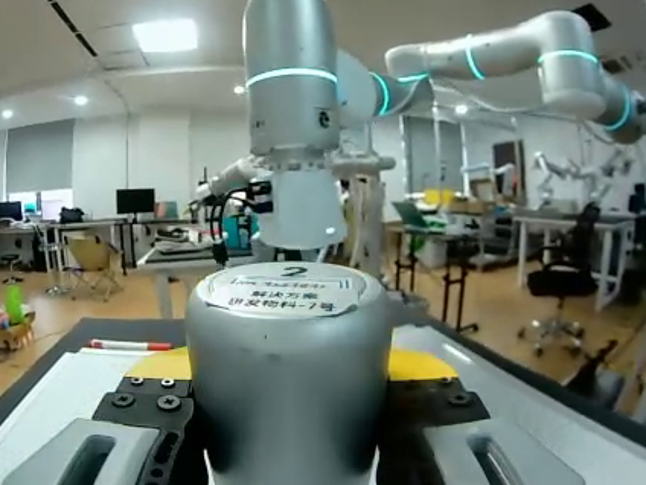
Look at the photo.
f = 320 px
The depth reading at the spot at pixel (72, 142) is 3.8 m.
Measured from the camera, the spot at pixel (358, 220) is 2.3 m away.
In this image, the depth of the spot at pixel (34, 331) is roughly 1.8 m.
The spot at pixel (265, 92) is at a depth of 0.3 m.
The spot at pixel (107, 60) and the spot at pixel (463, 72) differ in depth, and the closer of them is the spot at pixel (463, 72).
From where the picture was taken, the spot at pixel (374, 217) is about 2.2 m away.
